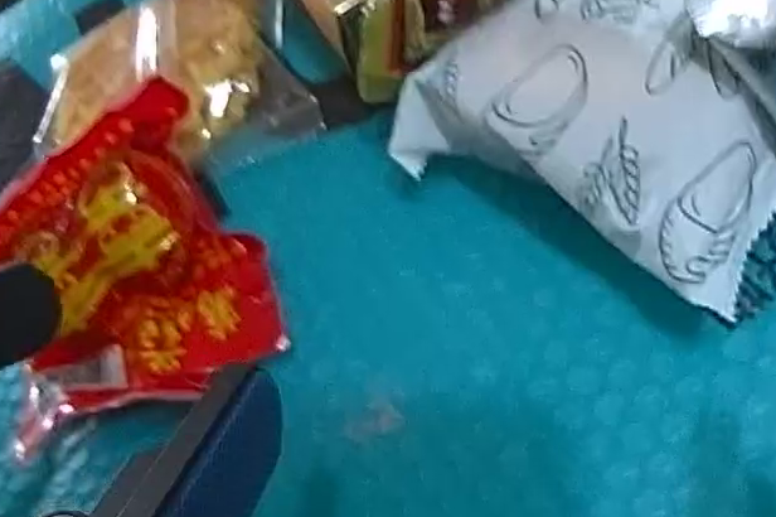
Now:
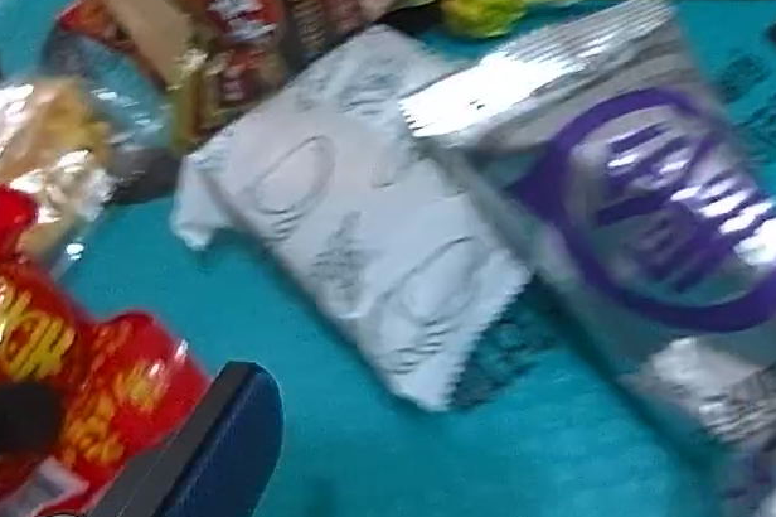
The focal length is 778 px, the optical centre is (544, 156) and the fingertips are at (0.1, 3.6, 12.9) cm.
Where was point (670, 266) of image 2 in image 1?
out of view
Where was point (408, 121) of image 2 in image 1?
[686, 22]
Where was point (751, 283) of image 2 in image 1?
out of view
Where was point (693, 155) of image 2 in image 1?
out of view
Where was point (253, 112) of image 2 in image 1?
[477, 27]
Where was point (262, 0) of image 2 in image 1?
out of view
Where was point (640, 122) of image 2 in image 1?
out of view
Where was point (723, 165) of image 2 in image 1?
out of view
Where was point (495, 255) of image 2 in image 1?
[768, 160]
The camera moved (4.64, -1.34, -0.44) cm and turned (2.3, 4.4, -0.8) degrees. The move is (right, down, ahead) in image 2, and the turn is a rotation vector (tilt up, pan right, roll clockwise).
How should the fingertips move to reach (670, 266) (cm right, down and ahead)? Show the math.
Same point in image 1: out of view, so can't triangulate
Estimated depth ≈ 14.5 cm
Right of the camera = (x − centre x) × depth / focal length = (670 − 544) × 14.5 / 778 = 2.3 cm
Down from the camera = (y − centre y) × depth / focal length = (266 − 156) × 14.5 / 778 = 2.1 cm
From the fingertips = (right, down, depth) − fingertips = (2.3, 2.1, 14.5) − (0.1, 3.6, 12.9) = (2.2, -1.5, 1.6) cm
Is that point where the fingertips would close? no
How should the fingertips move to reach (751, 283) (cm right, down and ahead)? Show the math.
Same point in image 1: out of view, so can't triangulate
Estimated depth ≈ 13.7 cm
Right of the camera ≈ 3.8 cm
Down from the camera ≈ 2.3 cm
From the fingertips = (right, down, depth) − fingertips = (3.8, 2.3, 13.7) − (0.1, 3.6, 12.9) = (3.7, -1.3, 0.8) cm
Is that point where the fingertips would close? maybe
